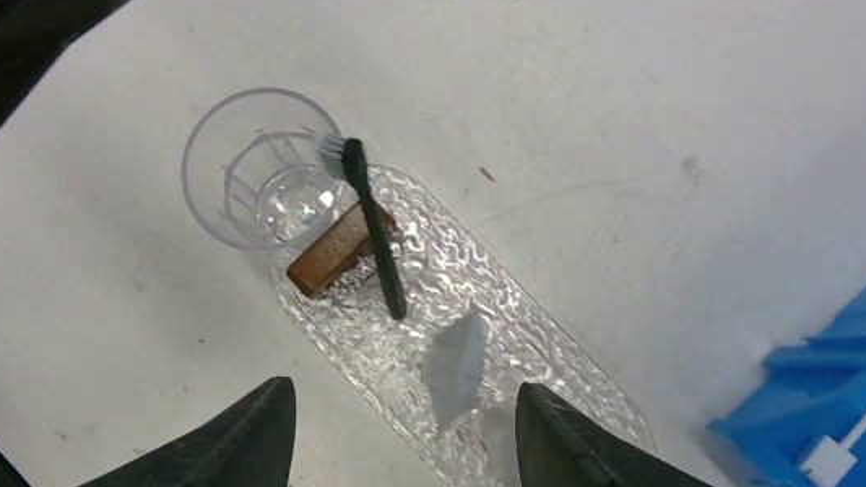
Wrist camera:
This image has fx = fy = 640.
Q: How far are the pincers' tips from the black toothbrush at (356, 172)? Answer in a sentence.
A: The distance from the fingertips to the black toothbrush at (356, 172) is 105 mm.
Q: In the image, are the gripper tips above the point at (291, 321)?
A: No.
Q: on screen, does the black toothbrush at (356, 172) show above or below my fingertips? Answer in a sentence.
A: In the photo, the black toothbrush at (356, 172) is above the fingertips.
